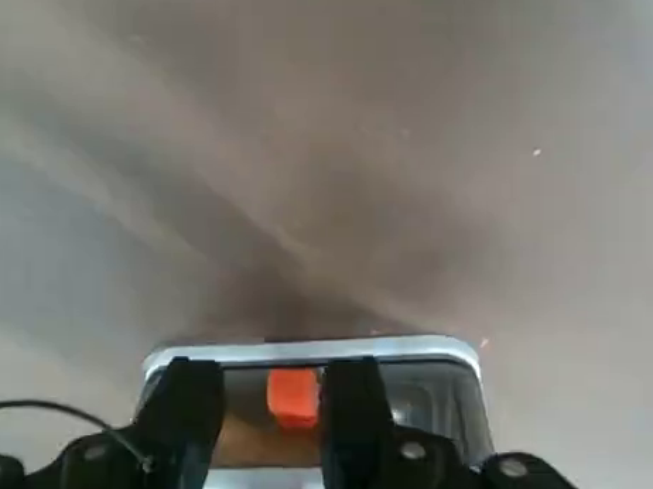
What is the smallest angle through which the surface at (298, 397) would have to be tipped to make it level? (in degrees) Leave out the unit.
56
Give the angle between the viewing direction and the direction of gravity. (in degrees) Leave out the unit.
42
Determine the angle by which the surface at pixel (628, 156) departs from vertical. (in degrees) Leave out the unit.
90
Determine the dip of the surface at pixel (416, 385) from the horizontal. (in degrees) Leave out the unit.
85
